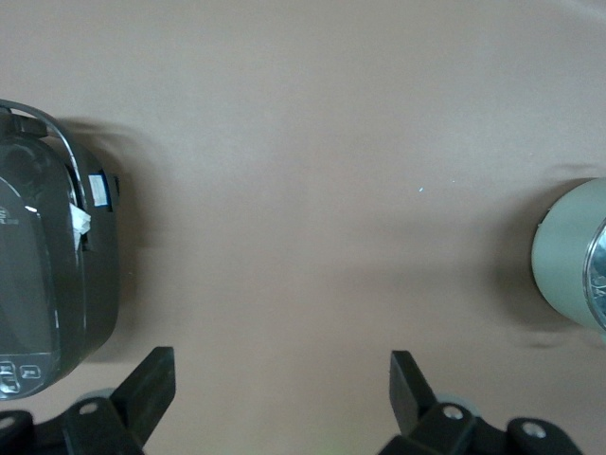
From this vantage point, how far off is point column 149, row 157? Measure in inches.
23.7 inches
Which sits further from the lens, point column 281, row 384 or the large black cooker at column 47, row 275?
point column 281, row 384
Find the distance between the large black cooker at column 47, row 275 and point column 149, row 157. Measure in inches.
9.6 inches
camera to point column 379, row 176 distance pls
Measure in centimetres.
60.8 centimetres
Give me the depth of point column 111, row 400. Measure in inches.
4.4 inches
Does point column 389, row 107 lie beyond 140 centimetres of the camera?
no
